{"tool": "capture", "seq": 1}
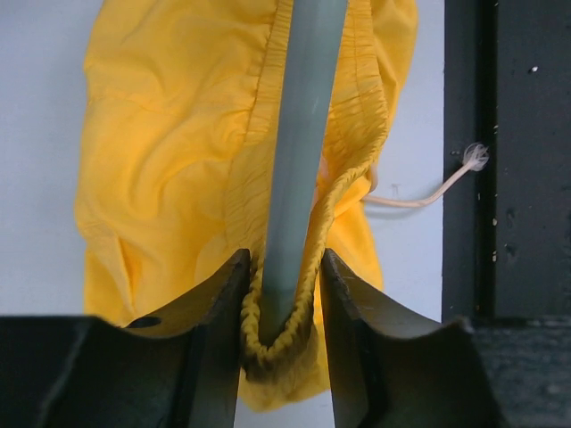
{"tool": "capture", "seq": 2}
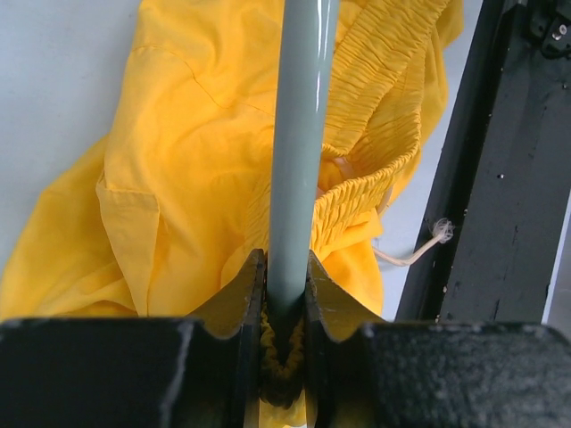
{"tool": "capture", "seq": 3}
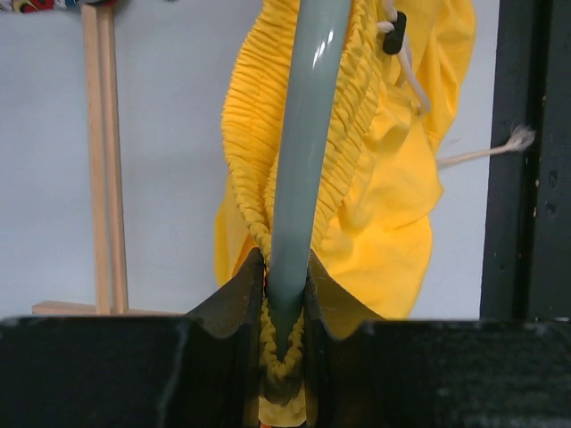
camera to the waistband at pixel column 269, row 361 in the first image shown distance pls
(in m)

0.11 m

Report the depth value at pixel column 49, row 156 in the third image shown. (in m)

0.47 m

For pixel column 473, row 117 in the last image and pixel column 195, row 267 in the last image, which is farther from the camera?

pixel column 195, row 267 in the last image

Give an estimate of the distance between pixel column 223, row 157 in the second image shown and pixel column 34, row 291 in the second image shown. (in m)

0.13 m

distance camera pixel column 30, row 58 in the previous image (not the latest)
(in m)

0.24 m

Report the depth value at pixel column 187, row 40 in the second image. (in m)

0.20 m

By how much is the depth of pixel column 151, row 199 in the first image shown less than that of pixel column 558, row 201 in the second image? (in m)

0.15 m

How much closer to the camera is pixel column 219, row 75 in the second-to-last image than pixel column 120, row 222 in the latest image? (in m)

0.22 m

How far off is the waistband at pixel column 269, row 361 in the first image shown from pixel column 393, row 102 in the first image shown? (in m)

0.21 m

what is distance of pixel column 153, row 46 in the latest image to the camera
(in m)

0.42 m

